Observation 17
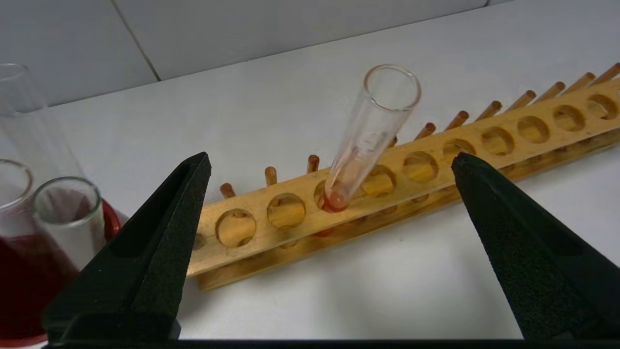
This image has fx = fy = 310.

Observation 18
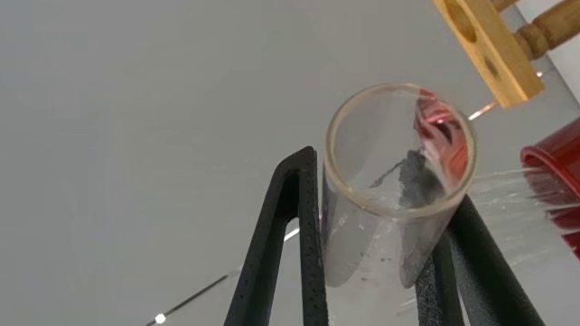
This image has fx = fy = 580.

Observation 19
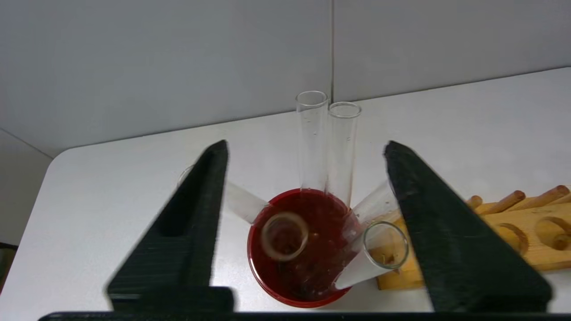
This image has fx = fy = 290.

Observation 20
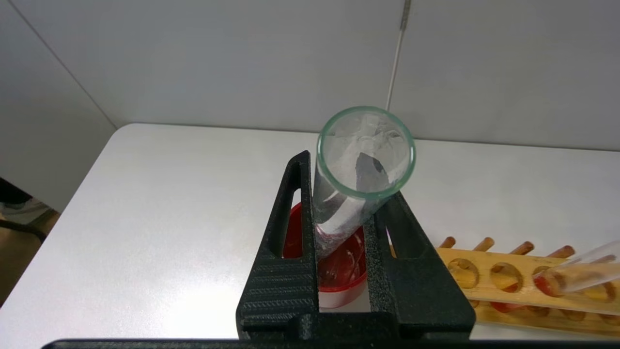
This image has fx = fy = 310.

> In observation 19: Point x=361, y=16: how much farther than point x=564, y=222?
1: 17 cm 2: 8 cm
2: 8 cm
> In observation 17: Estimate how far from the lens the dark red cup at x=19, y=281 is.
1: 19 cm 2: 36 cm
1: 19 cm
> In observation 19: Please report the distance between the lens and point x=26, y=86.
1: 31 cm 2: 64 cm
1: 31 cm
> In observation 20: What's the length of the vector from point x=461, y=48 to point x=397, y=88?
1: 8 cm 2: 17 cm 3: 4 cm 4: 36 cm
1: 8 cm
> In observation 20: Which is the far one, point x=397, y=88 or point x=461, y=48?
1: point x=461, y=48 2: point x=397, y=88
2: point x=397, y=88
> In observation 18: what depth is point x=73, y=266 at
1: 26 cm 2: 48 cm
2: 48 cm
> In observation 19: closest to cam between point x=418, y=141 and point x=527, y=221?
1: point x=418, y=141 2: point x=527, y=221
2: point x=527, y=221
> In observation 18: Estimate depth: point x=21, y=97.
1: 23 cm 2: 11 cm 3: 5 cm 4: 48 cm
4: 48 cm
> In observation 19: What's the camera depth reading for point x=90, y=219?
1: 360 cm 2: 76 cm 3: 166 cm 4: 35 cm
4: 35 cm
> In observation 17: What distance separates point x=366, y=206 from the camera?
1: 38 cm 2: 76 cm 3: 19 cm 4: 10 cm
3: 19 cm
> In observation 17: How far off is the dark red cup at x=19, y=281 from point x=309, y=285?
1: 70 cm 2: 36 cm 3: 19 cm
3: 19 cm
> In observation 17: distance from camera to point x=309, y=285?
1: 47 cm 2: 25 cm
2: 25 cm
